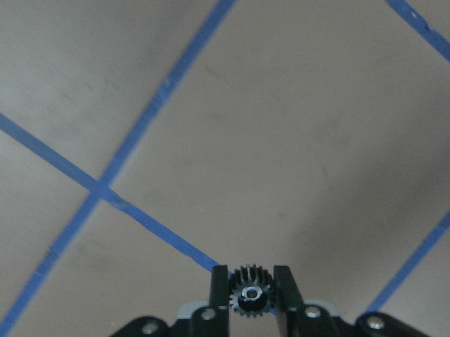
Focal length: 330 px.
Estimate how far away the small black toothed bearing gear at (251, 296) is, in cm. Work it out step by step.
Actual size ≈ 2.2 cm
Endpoints: (251, 265), (251, 315)
Apparent size = 315 − 265 = 50 px
Distance from the camera = focal length × actual size / apparent size = 330 × 2.2 / 50 = 14.5 cm
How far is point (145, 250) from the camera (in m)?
0.259
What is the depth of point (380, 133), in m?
0.251
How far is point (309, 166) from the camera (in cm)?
25.3
